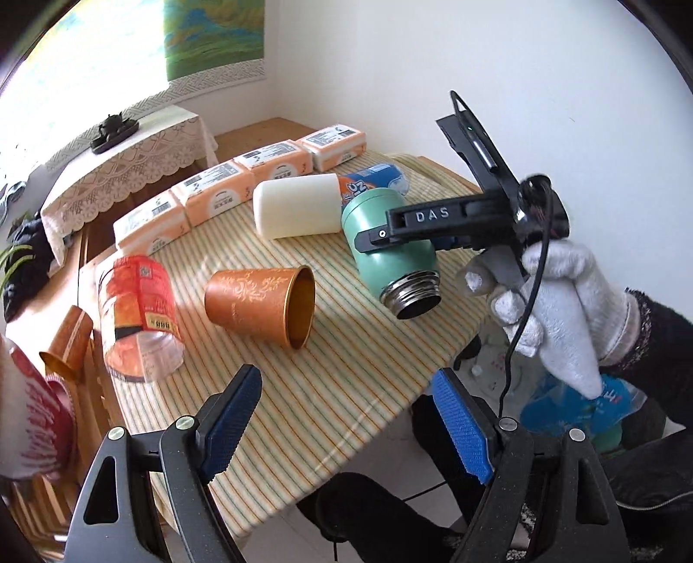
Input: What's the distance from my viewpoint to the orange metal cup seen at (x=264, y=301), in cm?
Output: 21.0 centimetres
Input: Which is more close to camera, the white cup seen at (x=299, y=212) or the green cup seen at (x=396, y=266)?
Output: the green cup
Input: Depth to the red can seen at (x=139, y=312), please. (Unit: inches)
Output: 7.0 inches
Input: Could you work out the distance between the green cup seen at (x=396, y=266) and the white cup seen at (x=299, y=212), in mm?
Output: 145 millimetres
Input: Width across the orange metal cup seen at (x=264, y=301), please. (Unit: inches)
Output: 2.5 inches
